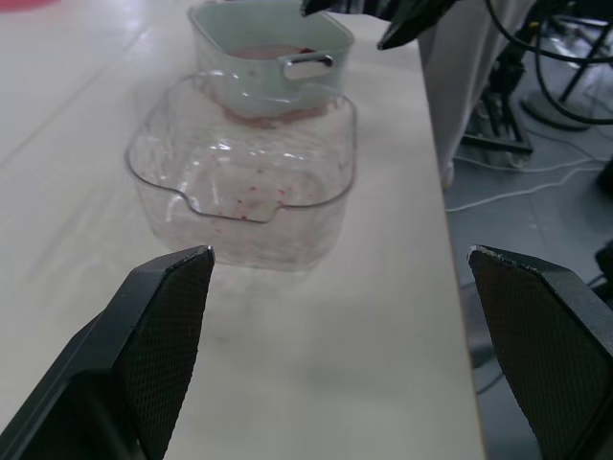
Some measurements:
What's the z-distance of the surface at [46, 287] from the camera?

Roughly 247 millimeters.

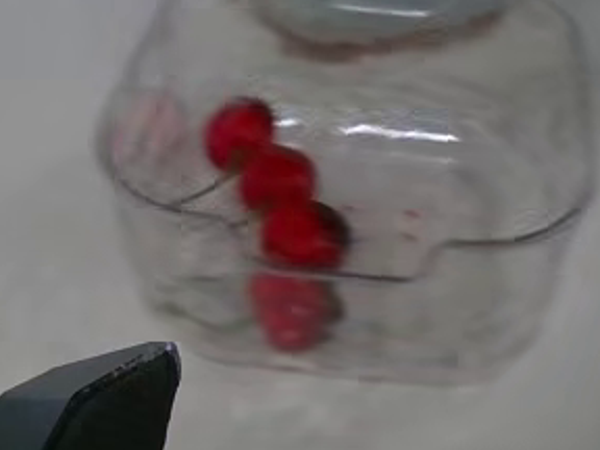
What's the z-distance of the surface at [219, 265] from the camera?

Roughly 304 millimeters.

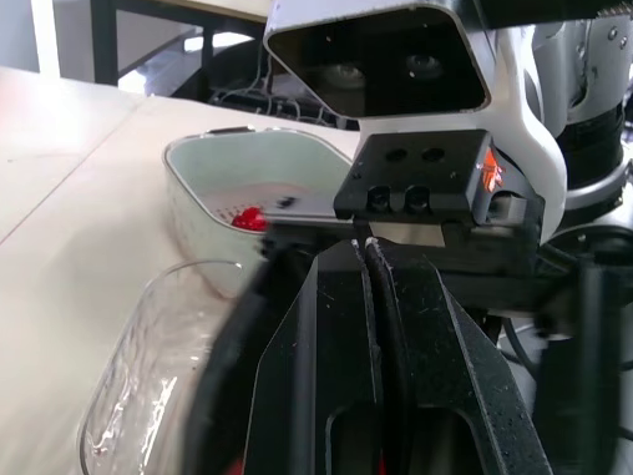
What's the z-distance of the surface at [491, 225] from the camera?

Roughly 112 millimeters.

